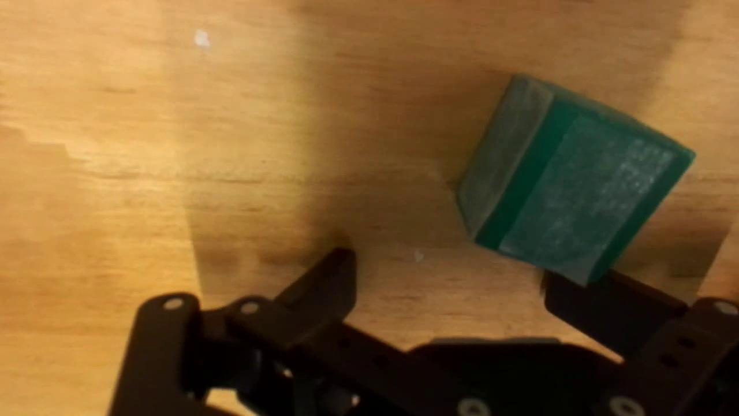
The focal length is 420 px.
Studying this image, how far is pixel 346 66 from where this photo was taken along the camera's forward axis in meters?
0.111

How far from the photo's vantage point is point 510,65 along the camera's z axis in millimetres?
111

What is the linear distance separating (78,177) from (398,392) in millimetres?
114

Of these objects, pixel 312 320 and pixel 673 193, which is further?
pixel 673 193

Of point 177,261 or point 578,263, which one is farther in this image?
point 177,261

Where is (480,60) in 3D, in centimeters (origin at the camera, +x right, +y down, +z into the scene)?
(2.8, -3.9, 11.0)

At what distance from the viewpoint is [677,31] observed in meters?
0.107

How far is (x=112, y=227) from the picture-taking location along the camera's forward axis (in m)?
0.135

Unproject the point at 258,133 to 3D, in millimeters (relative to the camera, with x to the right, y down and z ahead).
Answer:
(-32, -22, 120)

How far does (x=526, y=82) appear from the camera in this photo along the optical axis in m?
0.102

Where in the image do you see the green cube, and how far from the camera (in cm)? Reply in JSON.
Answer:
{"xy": [577, 191], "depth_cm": 9.7}

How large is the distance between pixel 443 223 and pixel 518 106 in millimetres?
45

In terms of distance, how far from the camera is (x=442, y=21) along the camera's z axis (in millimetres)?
106

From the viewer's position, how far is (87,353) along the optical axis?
16.2cm

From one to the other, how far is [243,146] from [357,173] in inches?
1.33

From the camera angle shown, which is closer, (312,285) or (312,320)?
(312,320)

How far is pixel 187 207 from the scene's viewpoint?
132mm

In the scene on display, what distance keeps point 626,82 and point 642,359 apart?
7.2 centimetres
